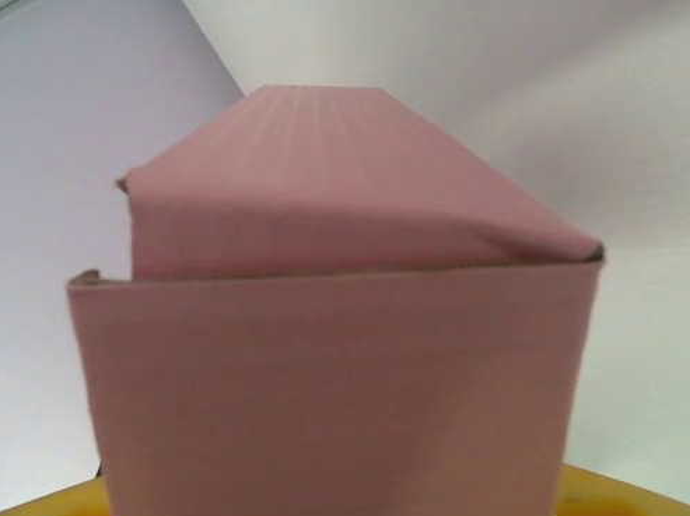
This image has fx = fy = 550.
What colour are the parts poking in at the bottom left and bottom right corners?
They are yellow.
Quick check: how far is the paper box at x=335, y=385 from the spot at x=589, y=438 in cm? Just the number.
38.1
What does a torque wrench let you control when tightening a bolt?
How much twisting force is applied
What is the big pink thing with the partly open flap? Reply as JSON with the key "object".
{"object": "cardboard box"}
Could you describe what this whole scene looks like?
A pink cardboard box fills the middle of the view, seen from very close up, with its end flap not quite shut. Behind it are plain, pale surfaces in white and soft lilac-grey. Bits of something yellow show at the two bottom corners.
